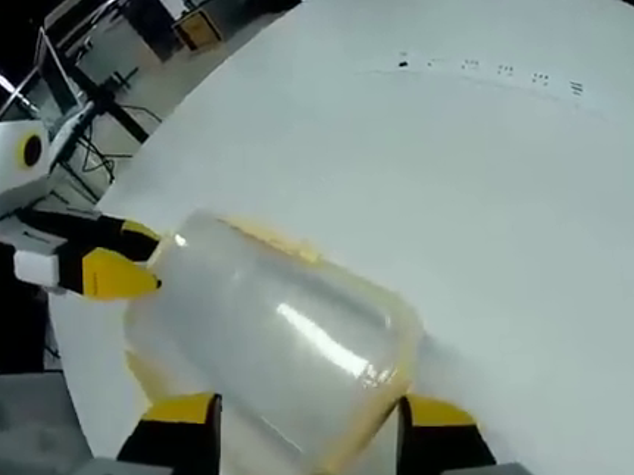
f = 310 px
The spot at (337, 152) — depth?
28.6 cm or so.
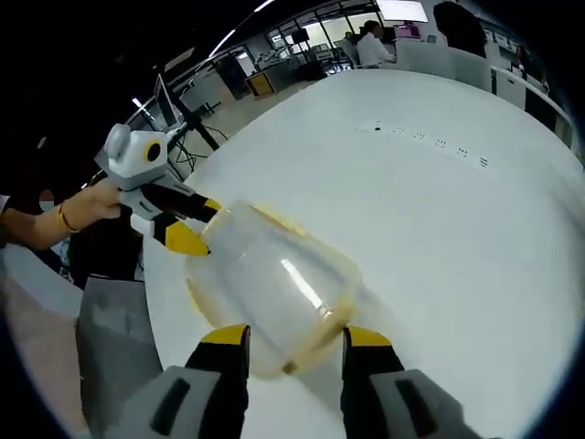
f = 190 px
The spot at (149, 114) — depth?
357.3 cm or so.
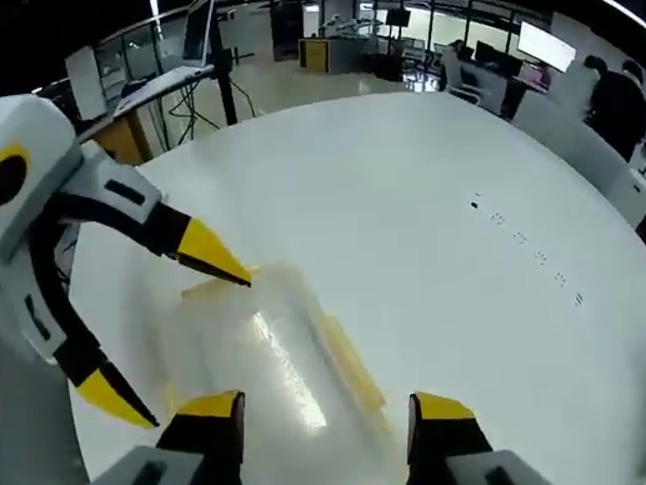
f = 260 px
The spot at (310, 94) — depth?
302.3 cm or so.
